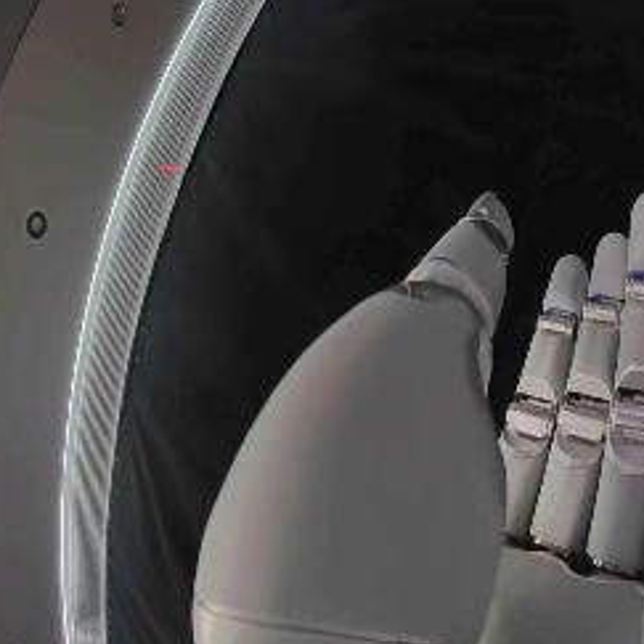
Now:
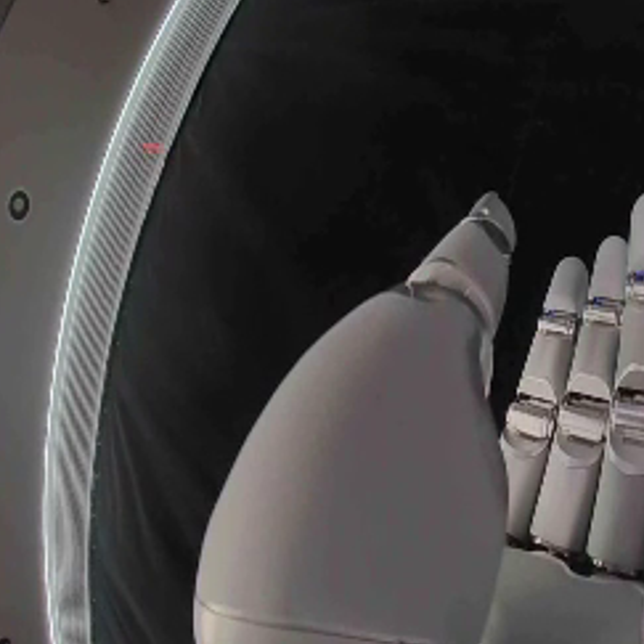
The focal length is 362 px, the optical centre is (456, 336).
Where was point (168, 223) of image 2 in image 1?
[184, 243]
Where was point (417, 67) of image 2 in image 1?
[432, 88]
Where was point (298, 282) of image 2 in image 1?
[315, 304]
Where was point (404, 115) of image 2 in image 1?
[420, 136]
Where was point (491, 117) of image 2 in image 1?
[508, 138]
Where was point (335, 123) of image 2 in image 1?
[351, 144]
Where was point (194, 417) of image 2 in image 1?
[211, 436]
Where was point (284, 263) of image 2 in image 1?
[302, 285]
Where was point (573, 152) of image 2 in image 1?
[591, 172]
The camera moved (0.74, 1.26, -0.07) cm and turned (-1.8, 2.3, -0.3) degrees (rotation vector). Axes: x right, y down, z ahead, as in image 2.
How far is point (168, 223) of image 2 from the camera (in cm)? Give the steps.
Same point in image 1: (184, 243)
Lens distortion: too large to triangulate
Estimated depth ≈ 88.2 cm
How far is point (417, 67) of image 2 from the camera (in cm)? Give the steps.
Same point in image 1: (432, 88)
Lens distortion: too large to triangulate
Estimated depth ≈ 70.0 cm
